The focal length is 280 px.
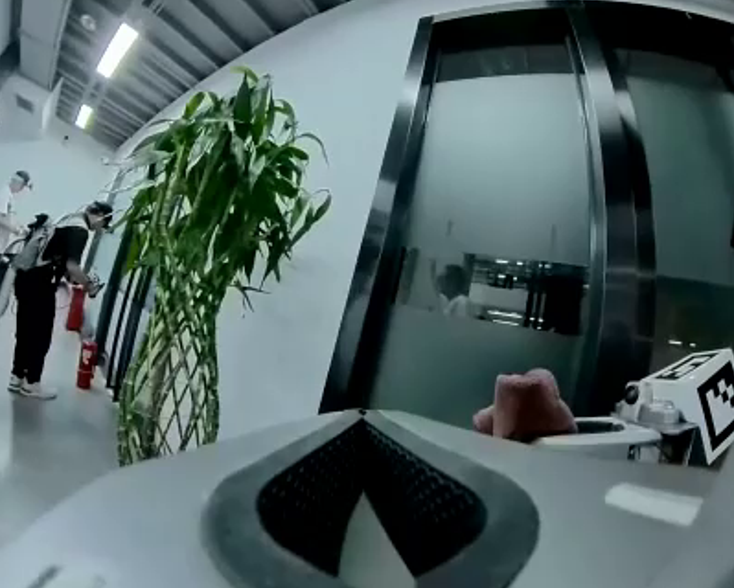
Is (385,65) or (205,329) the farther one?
(385,65)

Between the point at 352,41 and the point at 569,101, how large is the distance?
1278 millimetres

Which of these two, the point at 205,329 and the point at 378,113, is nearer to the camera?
the point at 205,329

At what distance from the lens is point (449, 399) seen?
778 mm

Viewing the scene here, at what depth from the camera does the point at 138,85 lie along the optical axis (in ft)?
8.286

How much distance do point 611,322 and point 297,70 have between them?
2091mm

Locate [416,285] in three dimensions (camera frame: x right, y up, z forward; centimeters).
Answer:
(16.2, 2.7, 89.4)

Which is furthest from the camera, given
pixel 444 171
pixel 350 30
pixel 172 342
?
pixel 350 30

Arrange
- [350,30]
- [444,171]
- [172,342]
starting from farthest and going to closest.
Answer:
[350,30] > [444,171] > [172,342]

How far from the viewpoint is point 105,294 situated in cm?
201.8

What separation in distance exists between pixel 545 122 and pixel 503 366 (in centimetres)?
85.6

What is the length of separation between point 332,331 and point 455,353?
40.0cm

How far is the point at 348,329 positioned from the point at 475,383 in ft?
1.343

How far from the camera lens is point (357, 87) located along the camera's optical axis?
114.9 centimetres

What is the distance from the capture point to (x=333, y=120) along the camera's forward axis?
1.161m

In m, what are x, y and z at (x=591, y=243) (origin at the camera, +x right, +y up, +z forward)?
(0.650, 0.139, 0.669)

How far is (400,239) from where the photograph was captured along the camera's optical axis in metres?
0.940

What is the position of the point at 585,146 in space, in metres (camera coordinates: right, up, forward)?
(0.729, 0.480, 0.707)

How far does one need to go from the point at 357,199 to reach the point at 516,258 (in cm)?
58.4

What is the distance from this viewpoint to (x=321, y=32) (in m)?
1.488

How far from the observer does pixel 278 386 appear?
38.06 inches

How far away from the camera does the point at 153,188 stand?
66.5 cm

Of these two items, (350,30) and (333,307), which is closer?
(333,307)
